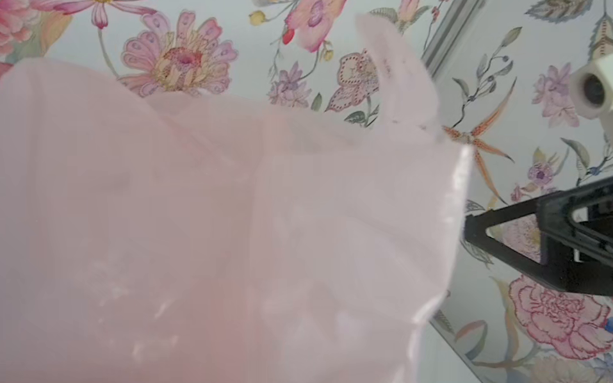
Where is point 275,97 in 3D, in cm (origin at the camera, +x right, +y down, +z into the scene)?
(-4.7, -13.3, 64.8)

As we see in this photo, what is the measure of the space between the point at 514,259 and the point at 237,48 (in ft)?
1.289

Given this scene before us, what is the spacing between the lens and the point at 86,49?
0.425 m

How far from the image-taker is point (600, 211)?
0.774 feet

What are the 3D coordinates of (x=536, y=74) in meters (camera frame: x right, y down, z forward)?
(0.379, -0.181, 0.705)

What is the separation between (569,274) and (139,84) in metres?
0.451

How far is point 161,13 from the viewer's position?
0.448 meters

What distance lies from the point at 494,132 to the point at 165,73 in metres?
0.565

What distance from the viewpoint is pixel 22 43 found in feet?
1.258

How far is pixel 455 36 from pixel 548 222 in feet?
2.115

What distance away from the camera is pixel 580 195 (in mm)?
215

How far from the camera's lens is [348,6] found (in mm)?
613

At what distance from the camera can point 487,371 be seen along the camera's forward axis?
83.3 cm

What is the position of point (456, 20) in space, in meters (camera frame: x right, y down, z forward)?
(0.268, -0.286, 0.763)

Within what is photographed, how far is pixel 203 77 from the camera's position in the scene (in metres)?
0.540

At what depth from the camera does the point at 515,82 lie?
2.389 feet

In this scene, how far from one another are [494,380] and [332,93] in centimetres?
59.2
